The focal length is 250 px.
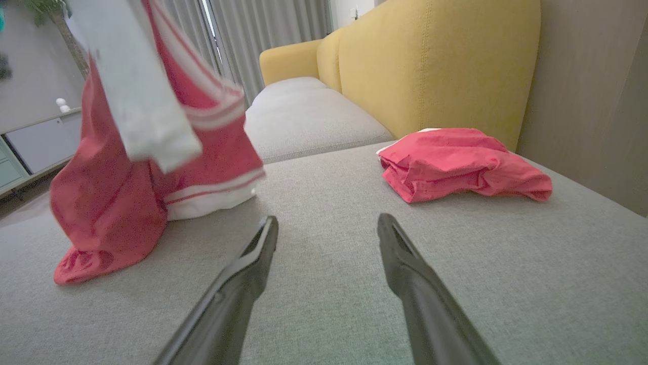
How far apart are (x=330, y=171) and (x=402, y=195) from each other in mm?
133

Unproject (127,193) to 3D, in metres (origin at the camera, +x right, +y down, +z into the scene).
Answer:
(-0.198, -0.009, 0.247)

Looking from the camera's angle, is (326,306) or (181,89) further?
(181,89)

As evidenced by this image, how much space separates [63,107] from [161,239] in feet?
10.54

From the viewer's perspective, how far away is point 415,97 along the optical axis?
0.60 m

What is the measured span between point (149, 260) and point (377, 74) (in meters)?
0.79

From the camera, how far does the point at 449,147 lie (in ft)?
1.00

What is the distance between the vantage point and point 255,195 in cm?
34.8

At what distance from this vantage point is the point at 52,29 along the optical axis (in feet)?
7.63

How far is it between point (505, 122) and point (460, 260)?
1.904ft

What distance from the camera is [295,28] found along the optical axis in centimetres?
309.3

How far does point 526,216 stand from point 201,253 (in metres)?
0.34

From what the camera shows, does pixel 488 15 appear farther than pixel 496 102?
No

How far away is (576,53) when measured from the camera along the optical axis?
47.7 cm

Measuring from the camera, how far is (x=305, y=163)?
44.4 cm

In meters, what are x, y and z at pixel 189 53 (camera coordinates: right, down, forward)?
(-0.115, -0.126, 0.207)

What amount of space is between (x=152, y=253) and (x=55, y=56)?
11.922 ft

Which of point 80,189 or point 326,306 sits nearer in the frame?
point 326,306

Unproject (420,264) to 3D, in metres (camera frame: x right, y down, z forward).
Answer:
(0.031, 0.020, 0.079)

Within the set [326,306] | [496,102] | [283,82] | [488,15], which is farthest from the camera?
[283,82]

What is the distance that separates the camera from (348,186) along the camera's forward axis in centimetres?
33.7

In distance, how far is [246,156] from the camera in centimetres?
28.4

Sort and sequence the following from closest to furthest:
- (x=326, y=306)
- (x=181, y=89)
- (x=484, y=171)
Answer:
1. (x=326, y=306)
2. (x=181, y=89)
3. (x=484, y=171)
